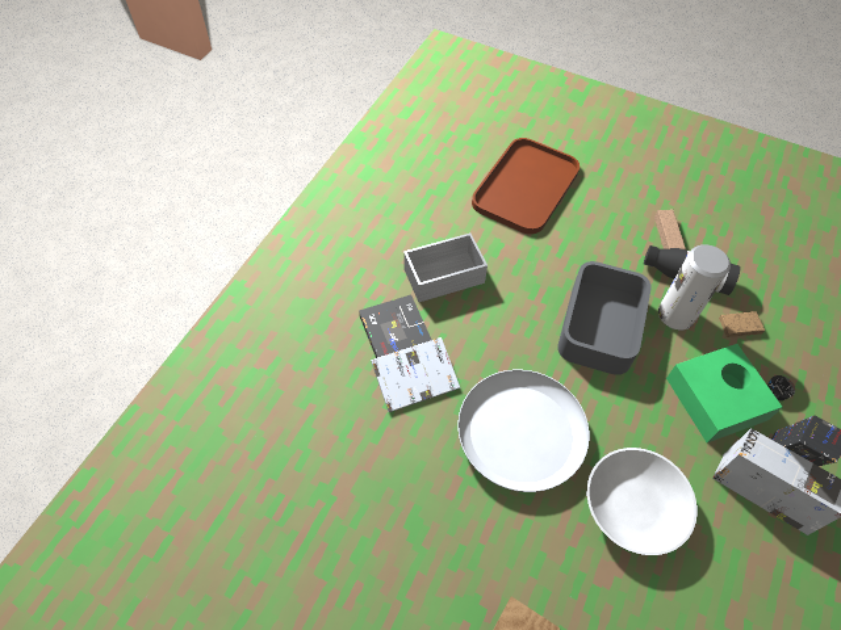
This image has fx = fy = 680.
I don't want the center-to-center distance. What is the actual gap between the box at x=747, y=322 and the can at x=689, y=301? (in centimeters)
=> 3
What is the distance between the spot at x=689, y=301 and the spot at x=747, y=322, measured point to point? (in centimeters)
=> 12
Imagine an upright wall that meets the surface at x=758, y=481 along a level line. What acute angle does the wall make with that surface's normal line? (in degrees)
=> 90
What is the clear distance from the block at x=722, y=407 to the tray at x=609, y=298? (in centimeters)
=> 5
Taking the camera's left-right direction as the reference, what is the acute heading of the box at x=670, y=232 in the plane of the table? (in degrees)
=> 88
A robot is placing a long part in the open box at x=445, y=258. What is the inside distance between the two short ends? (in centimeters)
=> 10
